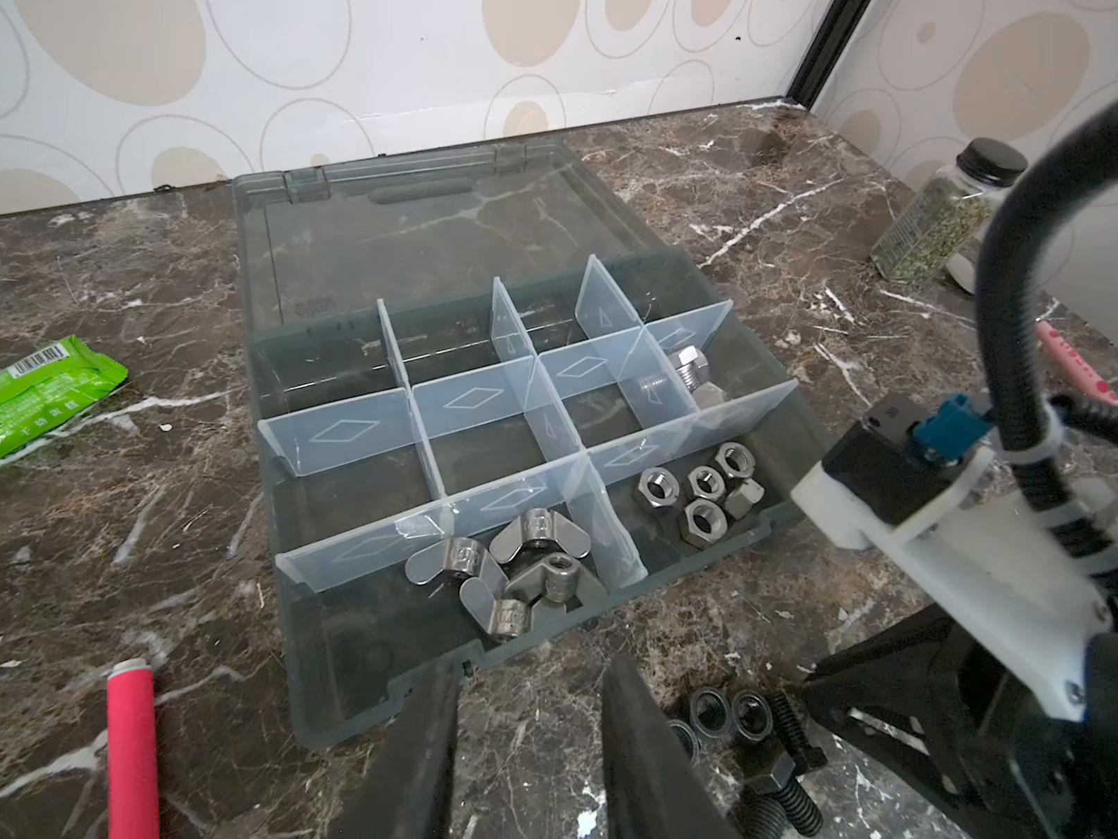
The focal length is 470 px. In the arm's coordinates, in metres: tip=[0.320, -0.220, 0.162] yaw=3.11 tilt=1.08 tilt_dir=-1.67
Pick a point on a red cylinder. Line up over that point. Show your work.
Red cylinder: at (135, 714)
Spot straight below the gripper: (485, 738)
Gap right in the image ≈ -0.148 m
Gap up in the image ≈ 0.008 m
Image right, in the arm's axes = (cos(yaw), sin(yaw)) = (cos(3.11), sin(3.11)) = (-1.000, 0.032)
Image up, in the arm's axes = (-sin(yaw), cos(yaw)) = (-0.032, -1.000)
Move = gap right × image right + gap up × image up = -0.148 × (-1.000, 0.032) + 0.008 × (-0.032, -1.000) = (0.148, -0.013) m
Goal = tip + move = (0.320, -0.220) + (0.148, -0.013) = (0.468, -0.233) m
Length of the move = √(0.148² + (-0.013)²) = 0.149 m
Lined up already (within 0.02 m)? 0.149 ≥ 0.02, so no
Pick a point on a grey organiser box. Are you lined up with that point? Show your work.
Grey organiser box: at (471, 307)
Spot straight below the gripper: (485, 738)
Gap right in the image ≈ -0.021 m
Gap up in the image ≈ 0.220 m
Image right, in the arm's axes = (cos(yaw), sin(yaw)) = (cos(3.11), sin(3.11)) = (-1.000, 0.032)
Image up, in the arm's axes = (-sin(yaw), cos(yaw)) = (-0.032, -1.000)
Move = gap right × image right + gap up × image up = -0.021 × (-1.000, 0.032) + 0.220 × (-0.032, -1.000) = (0.014, -0.221) m
Goal = tip + move = (0.320, -0.220) + (0.014, -0.221) = (0.334, -0.441) m
Length of the move = √(0.014² + (-0.221)²) = 0.221 m
Lined up (within 0.02 m)? 0.221 ≥ 0.02, so no
